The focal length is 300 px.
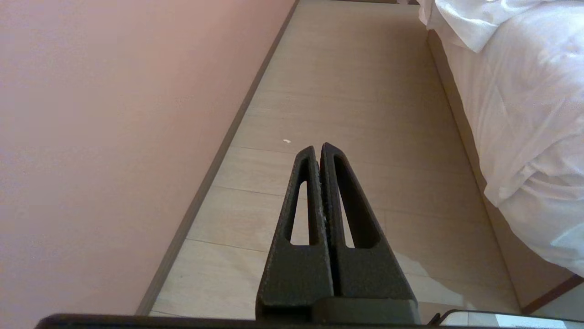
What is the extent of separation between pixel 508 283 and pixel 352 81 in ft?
3.305

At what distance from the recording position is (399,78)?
1.443 m

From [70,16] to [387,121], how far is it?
3.490ft

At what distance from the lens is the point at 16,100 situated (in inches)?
14.36

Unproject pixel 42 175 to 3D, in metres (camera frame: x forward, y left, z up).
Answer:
(0.411, 0.350, -0.008)

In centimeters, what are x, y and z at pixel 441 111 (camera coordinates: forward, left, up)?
(126.8, -63.4, 24.9)

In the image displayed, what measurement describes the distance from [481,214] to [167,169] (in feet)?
3.015

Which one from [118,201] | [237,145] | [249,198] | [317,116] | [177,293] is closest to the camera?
[118,201]

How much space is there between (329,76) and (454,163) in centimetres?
70.4

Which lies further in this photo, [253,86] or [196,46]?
[253,86]

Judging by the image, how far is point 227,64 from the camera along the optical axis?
1008 millimetres

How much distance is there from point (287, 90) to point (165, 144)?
0.781 metres

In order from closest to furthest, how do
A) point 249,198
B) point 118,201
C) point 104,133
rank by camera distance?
1. point 104,133
2. point 118,201
3. point 249,198

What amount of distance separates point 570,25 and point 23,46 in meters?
0.795

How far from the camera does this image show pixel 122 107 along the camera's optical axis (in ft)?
1.785

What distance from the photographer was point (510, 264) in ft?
2.529

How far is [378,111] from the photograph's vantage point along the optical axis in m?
1.267

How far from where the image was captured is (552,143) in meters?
0.414

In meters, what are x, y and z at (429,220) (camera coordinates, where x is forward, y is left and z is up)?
(0.902, -0.411, -0.151)

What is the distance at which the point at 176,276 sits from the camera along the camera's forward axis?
0.781 meters

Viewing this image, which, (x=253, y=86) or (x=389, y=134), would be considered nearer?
(x=389, y=134)

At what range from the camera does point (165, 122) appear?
0.690m

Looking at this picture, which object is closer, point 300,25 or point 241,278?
point 241,278
